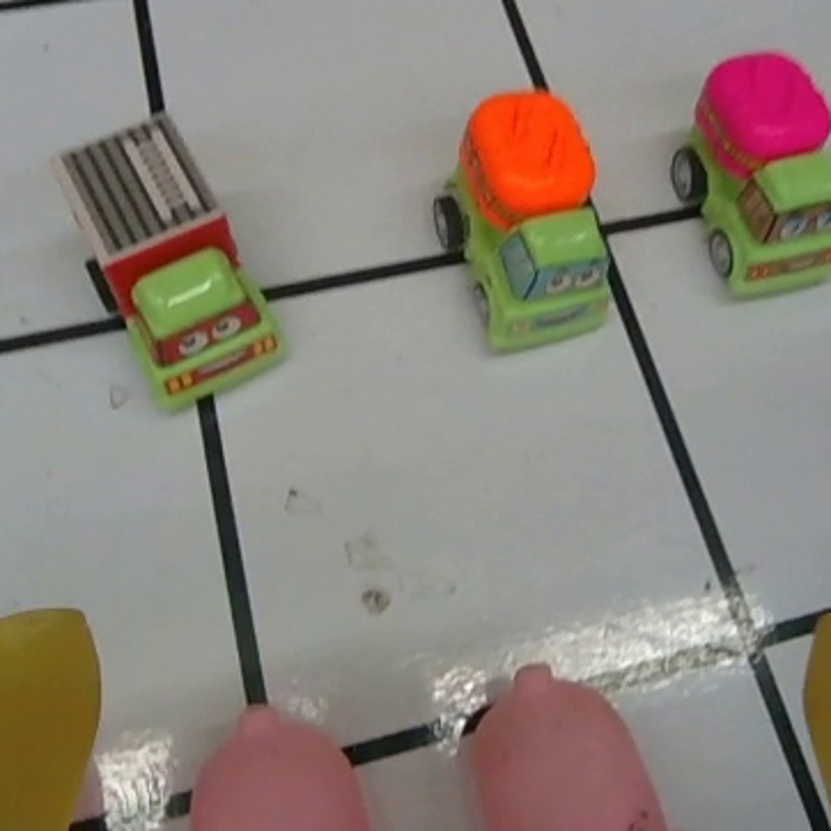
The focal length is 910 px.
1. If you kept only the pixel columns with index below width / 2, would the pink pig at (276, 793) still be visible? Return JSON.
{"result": "yes"}
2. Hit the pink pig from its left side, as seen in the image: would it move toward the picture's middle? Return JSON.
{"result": "yes"}
